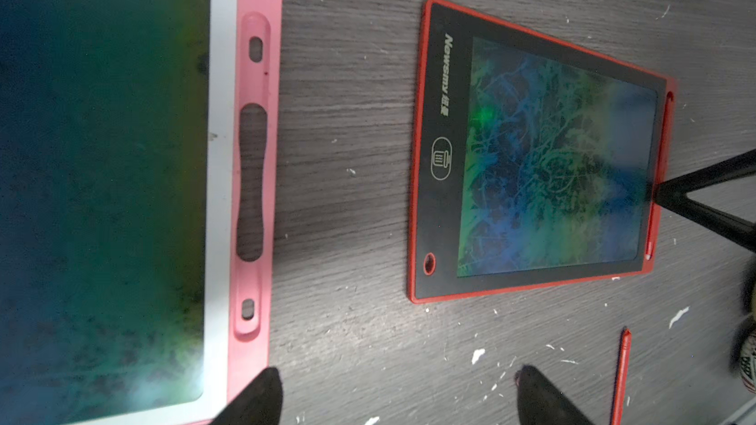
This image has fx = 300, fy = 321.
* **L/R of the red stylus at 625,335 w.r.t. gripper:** right
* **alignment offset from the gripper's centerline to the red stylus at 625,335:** 192 millimeters right; 105 millimeters down
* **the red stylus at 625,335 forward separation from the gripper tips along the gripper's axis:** 117 millimeters
